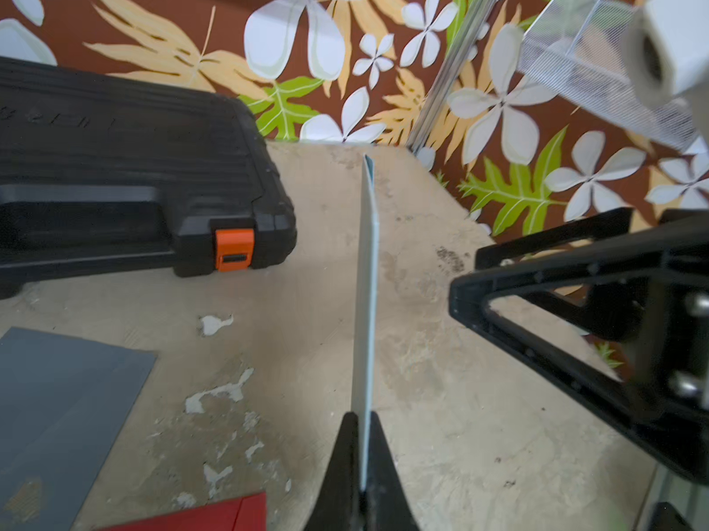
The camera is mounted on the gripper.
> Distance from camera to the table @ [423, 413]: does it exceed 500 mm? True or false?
False
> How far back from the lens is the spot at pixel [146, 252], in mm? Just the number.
278
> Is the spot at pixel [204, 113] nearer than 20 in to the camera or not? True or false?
True
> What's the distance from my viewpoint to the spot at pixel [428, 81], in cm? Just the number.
70.4
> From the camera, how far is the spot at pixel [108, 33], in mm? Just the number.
386
